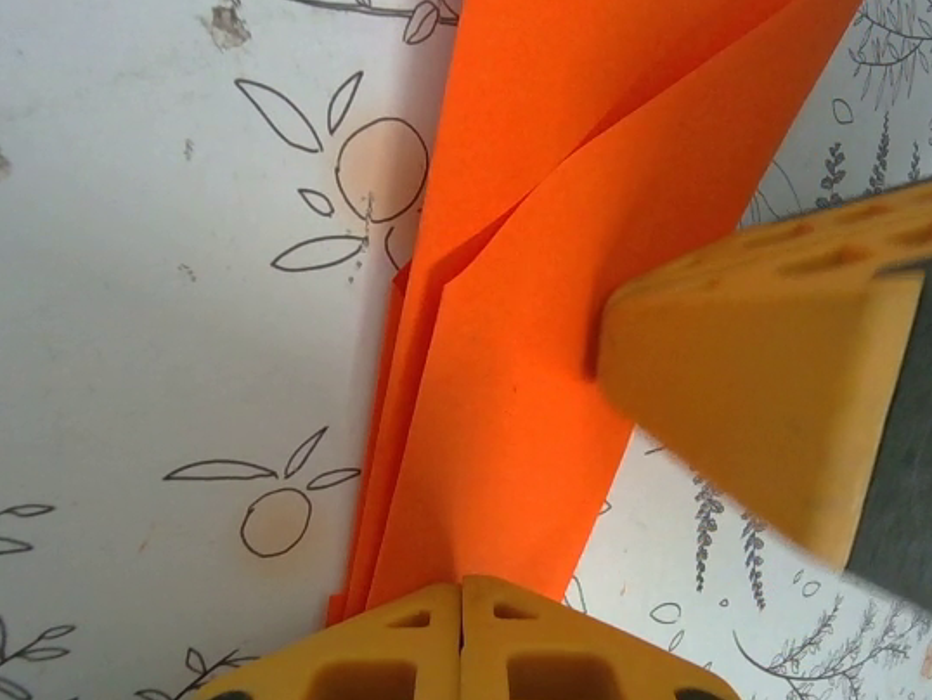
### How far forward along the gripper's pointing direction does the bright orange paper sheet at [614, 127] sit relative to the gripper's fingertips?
Roughly 2.9 centimetres.

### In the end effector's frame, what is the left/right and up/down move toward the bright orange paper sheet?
2.1 centimetres to the right; 6.0 centimetres up.

